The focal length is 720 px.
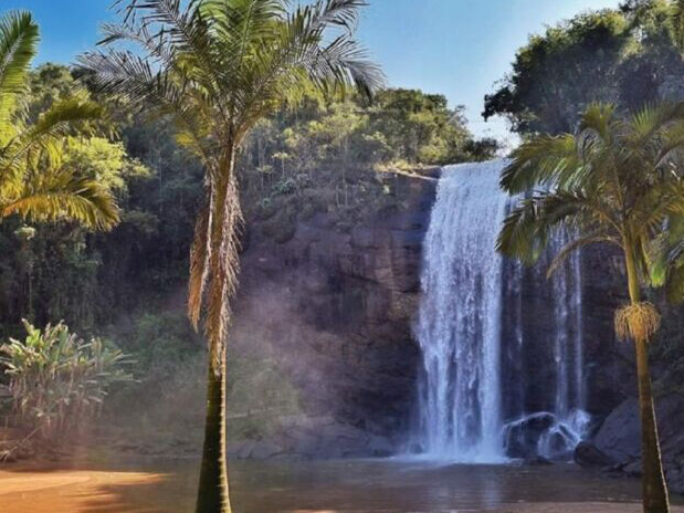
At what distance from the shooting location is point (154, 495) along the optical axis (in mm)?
18417

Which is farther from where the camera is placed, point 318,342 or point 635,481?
point 318,342

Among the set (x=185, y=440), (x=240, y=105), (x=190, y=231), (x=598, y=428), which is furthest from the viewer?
(x=190, y=231)

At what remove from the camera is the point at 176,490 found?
19.6 m

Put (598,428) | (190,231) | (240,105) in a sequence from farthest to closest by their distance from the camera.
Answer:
(190,231)
(598,428)
(240,105)

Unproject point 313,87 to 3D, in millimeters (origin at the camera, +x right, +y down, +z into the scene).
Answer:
(-464, -2751, 11797)

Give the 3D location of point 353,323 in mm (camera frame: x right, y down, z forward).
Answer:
(561, 3328, 35872)

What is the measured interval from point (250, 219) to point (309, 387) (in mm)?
10914

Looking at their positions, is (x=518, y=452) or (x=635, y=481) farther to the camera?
(x=518, y=452)

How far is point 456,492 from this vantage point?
19025 mm

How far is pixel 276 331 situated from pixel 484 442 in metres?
13.1

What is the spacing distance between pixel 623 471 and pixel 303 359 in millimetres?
18685

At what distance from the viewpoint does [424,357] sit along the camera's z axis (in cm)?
3479

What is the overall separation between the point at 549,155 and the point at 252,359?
28.3 m

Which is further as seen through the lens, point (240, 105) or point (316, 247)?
point (316, 247)

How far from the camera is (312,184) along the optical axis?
41985mm

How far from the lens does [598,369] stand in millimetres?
30268

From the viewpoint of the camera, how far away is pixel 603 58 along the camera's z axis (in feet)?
152

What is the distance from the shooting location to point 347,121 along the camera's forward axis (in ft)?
147

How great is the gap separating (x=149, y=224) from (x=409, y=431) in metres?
20.2

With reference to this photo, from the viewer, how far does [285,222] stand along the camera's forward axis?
40063 millimetres

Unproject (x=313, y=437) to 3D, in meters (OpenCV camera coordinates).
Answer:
(-1.29, 8.22, 32.88)

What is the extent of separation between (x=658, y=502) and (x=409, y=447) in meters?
23.0
